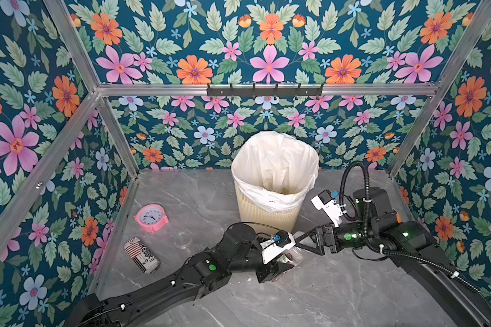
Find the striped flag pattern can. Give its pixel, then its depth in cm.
(138, 251), 93.6 cm
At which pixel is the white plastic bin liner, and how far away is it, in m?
(271, 171), 0.972 m
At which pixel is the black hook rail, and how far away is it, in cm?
(230, 91), 93.7 cm
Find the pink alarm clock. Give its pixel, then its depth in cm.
(151, 218), 103.2 cm
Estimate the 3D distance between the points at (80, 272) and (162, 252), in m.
0.265
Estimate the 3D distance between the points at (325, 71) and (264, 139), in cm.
30.9
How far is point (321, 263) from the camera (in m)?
0.948
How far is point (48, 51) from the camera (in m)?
0.748
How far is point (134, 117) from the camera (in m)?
1.048
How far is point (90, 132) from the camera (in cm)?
95.4
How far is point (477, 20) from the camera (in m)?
0.773
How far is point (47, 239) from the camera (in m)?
0.760
